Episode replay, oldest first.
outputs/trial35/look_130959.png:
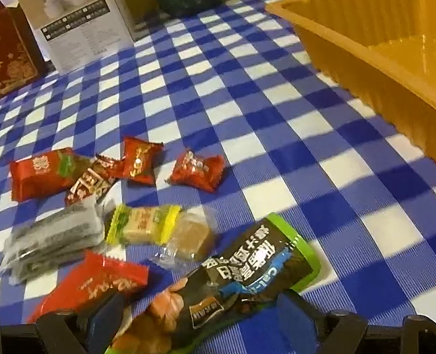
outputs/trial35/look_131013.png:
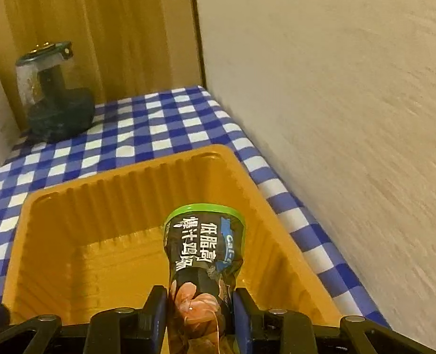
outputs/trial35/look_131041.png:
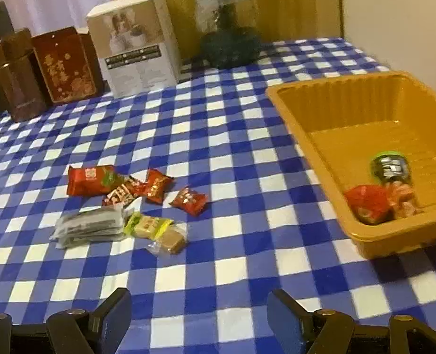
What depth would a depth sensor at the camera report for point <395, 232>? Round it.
approximately 23 cm

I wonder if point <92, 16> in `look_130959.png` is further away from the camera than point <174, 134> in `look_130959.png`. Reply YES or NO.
YES

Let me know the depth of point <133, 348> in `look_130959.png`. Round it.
approximately 15 cm

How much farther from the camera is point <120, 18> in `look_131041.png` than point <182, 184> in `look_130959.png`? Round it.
34 cm

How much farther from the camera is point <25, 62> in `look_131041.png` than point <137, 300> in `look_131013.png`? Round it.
36 cm

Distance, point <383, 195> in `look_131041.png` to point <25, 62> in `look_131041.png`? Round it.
approximately 71 cm

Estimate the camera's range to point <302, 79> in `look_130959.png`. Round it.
approximately 32 cm

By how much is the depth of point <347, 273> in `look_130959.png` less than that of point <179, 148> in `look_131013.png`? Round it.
34 cm

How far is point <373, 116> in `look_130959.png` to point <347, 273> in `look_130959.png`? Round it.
approximately 14 cm

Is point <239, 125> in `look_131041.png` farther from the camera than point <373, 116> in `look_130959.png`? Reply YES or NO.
YES

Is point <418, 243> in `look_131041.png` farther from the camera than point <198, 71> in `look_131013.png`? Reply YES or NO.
NO

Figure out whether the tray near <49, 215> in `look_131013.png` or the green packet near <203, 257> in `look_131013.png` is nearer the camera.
the green packet

